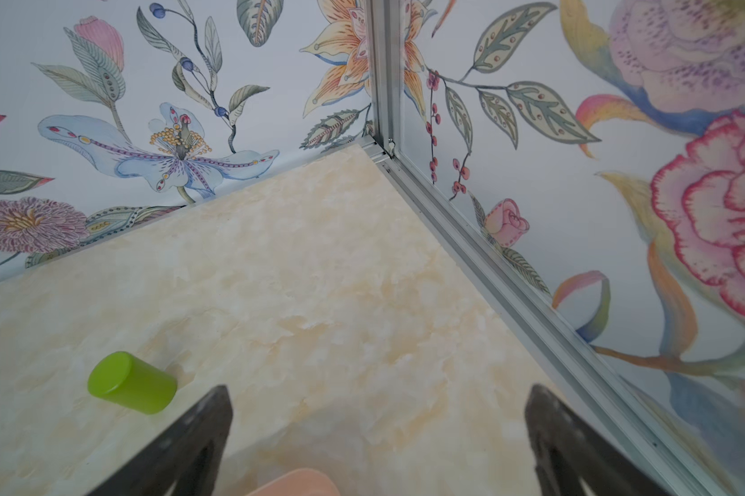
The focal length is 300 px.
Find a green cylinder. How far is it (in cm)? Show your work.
Location: (132, 382)
Edges: (94, 368), (173, 397)
Size in the image = √((173 − 94)² + (397 − 368)²) = 84 px
Physical size ≈ 6.2 cm
Distance = focal length × physical size / size in the image = 300 × 6.2 / 84 = 22.1 cm
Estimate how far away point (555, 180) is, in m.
0.26
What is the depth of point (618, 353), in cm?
27.6
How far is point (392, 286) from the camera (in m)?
0.31
